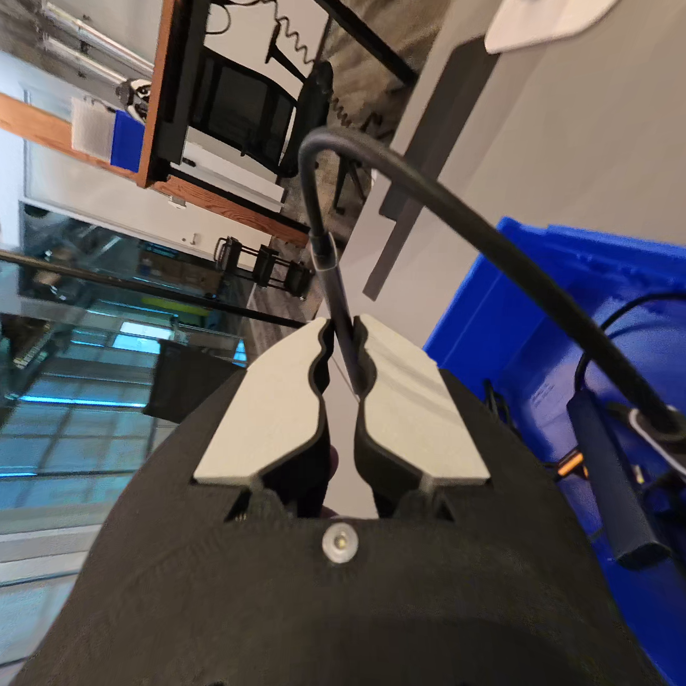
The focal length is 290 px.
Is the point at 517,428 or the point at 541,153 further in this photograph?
the point at 541,153

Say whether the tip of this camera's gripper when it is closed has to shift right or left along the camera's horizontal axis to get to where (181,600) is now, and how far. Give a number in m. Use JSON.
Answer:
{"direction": "left", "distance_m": 0.024}

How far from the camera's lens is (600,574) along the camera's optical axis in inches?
1.92

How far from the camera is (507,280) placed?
227 mm

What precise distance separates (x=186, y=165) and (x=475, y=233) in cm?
403.2

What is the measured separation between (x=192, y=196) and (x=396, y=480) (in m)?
2.728

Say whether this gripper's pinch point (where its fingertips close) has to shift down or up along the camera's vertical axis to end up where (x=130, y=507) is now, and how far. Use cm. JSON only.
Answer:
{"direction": "down", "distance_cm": 4.3}

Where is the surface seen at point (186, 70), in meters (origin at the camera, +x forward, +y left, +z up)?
(1.156, 0.628, 1.096)

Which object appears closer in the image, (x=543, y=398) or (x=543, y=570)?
(x=543, y=570)

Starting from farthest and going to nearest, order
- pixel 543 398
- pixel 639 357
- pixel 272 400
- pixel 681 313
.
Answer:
pixel 543 398 > pixel 639 357 > pixel 681 313 > pixel 272 400

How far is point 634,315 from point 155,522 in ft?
0.979

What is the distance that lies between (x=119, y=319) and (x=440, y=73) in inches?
191.90

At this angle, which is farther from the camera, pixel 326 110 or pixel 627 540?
pixel 326 110

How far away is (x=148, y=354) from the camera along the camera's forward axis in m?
4.806

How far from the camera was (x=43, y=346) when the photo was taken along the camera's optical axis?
186.24 inches

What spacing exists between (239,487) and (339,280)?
0.261 ft

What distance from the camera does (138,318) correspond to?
168.43 inches

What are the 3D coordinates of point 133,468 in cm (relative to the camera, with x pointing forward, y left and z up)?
(443.4, 323.4, -194.0)

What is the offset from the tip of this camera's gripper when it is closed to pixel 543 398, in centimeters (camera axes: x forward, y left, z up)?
(10.6, -17.3, -5.9)

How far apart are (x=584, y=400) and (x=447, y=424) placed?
190 mm

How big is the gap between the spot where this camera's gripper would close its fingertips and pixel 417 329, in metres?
0.272

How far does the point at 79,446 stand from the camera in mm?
4370

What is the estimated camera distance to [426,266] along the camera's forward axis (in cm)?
40.2

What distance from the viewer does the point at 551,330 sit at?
25.5cm

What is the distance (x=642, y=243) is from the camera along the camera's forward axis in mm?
139

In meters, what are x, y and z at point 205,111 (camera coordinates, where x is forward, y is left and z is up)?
(1.726, 0.822, 1.388)

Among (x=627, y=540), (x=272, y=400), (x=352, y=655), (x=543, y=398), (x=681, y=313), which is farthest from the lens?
(x=543, y=398)
